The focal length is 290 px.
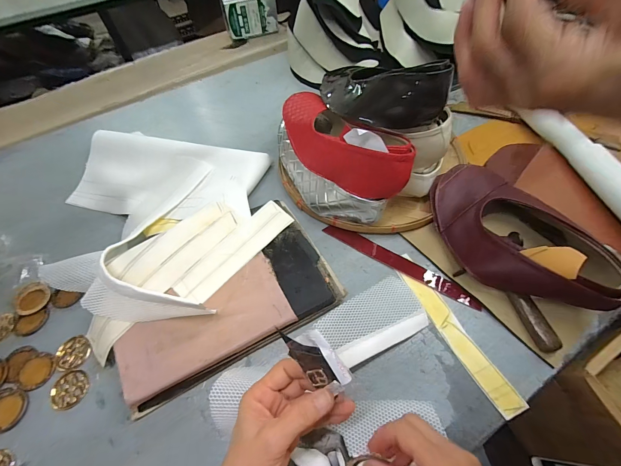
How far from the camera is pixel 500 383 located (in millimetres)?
366

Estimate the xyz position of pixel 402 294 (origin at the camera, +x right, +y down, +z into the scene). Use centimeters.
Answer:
(13.5, 8.9, 42.4)

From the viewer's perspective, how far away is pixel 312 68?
2.472 feet

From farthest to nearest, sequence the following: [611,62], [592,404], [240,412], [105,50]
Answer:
[105,50] > [592,404] > [240,412] > [611,62]

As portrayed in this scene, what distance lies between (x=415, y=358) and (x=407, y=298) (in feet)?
0.266

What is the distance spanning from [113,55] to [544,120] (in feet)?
7.060

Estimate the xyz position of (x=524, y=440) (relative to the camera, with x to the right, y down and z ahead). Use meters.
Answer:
(0.348, 0.337, 0.472)

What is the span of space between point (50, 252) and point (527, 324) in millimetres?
740

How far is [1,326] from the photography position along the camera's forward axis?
0.427 metres

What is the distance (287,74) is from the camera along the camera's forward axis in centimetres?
78.0

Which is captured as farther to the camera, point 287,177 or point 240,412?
point 287,177

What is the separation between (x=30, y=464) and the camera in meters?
0.342

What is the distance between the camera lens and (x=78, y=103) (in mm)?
1183

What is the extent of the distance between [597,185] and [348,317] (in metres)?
0.495

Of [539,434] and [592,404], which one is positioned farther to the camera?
[539,434]

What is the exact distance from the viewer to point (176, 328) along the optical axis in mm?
382

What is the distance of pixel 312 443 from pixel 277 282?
0.196 m

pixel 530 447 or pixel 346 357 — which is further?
pixel 530 447

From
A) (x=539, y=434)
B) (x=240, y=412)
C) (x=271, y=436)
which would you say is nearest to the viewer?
(x=271, y=436)

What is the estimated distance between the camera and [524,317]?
400 millimetres

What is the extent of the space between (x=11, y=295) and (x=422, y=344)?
2.010 feet

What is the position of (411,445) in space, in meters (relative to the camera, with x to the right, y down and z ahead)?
(0.089, 0.187, 0.255)

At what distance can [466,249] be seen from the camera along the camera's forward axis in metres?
0.447
